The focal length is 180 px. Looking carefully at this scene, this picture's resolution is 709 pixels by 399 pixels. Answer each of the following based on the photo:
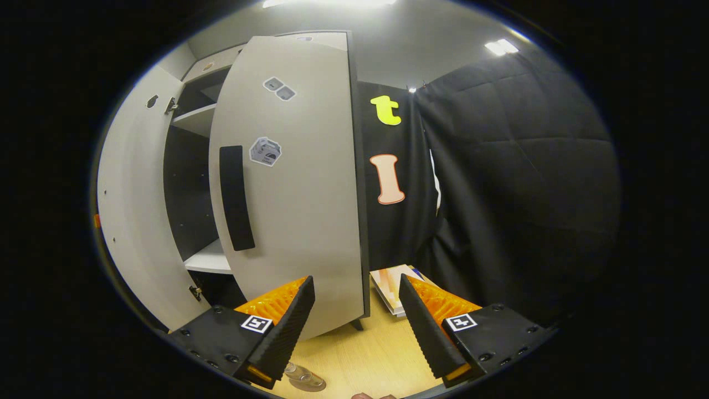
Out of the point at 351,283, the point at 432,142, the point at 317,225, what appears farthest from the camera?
the point at 432,142

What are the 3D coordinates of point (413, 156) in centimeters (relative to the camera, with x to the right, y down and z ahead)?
(34.4, -31.8, 98.0)

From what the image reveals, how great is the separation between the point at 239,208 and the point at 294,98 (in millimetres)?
232

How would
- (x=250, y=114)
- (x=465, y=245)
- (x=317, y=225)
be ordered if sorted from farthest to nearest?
(x=465, y=245) → (x=317, y=225) → (x=250, y=114)

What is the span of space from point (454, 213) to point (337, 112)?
2.791ft

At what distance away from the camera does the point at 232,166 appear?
0.21 m

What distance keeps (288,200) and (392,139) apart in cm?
86.5

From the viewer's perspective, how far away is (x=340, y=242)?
13.41 inches

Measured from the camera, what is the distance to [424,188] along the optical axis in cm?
99.2

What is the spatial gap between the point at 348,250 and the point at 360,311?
0.23 meters

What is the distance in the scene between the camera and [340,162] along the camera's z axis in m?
0.32

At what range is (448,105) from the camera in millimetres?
726

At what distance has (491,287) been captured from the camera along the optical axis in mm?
578

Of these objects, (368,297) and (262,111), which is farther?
(368,297)

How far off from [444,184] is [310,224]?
861mm

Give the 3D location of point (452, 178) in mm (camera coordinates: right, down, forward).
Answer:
(519, -155, 837)

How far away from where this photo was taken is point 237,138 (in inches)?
8.29

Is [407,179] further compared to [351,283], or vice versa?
[407,179]

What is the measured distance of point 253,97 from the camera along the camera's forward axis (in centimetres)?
20.8

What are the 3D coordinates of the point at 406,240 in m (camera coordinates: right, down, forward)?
(0.298, 0.245, 0.980)

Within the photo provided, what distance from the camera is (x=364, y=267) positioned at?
383 millimetres

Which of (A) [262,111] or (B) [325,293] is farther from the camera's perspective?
(B) [325,293]

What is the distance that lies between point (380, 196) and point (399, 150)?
1.098 ft
